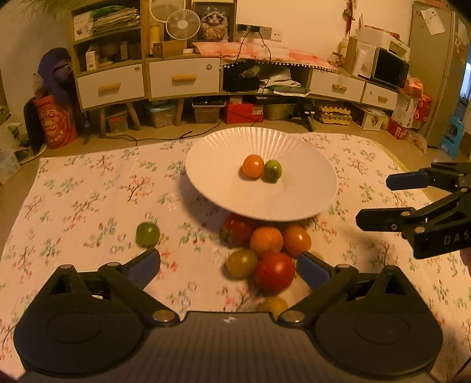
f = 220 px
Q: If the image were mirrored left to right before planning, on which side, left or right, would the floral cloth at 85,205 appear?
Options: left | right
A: right
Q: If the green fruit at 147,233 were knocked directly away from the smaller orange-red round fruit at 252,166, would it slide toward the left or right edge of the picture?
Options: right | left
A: left
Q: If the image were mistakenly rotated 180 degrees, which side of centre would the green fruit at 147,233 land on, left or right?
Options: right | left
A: right
